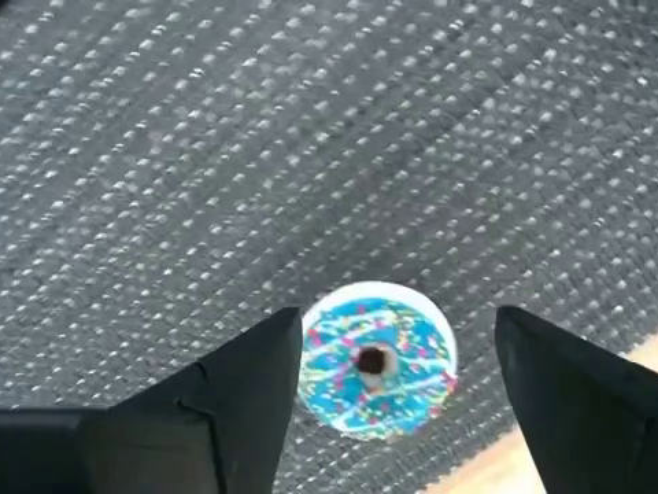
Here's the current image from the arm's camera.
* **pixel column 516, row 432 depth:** 148 mm
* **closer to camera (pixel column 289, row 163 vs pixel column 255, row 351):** Pixel column 255, row 351
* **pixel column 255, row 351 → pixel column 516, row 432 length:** 113 mm
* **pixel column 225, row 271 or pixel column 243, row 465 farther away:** Pixel column 225, row 271
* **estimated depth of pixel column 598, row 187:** 125 mm
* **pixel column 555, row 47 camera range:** 116 mm
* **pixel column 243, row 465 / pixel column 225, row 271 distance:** 77 mm
